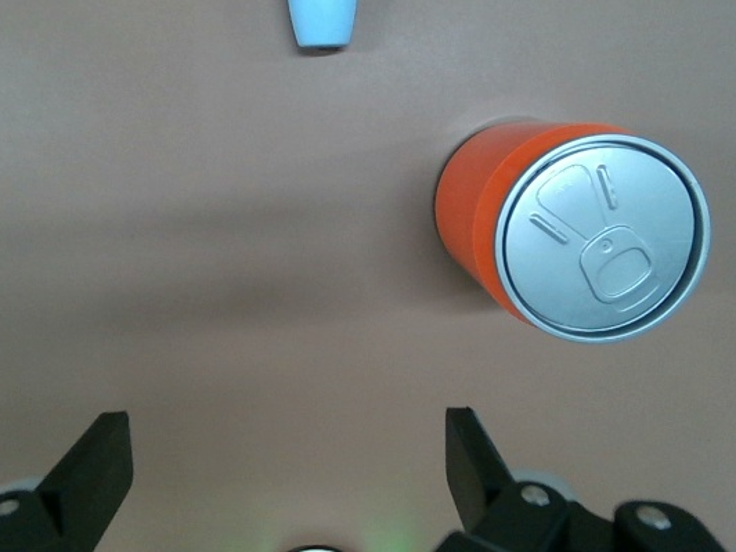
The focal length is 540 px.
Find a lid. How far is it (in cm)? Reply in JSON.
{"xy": [605, 227], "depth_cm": 40.9}
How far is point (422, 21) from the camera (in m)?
0.58
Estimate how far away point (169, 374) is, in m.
0.66
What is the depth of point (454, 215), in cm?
51.8
